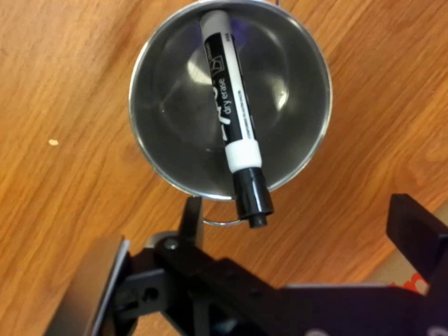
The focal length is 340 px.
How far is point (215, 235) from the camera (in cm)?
26.7
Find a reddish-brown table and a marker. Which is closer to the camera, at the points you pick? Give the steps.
Reddish-brown table: pixel (56, 94), depth ≈ 21.5 cm
Marker: pixel (234, 102), depth ≈ 17.1 cm
Depths: 17.1 < 21.5
Closer: marker
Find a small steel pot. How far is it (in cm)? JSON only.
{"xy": [156, 123], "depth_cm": 19.6}
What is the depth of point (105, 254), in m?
0.104
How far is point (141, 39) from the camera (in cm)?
20.7
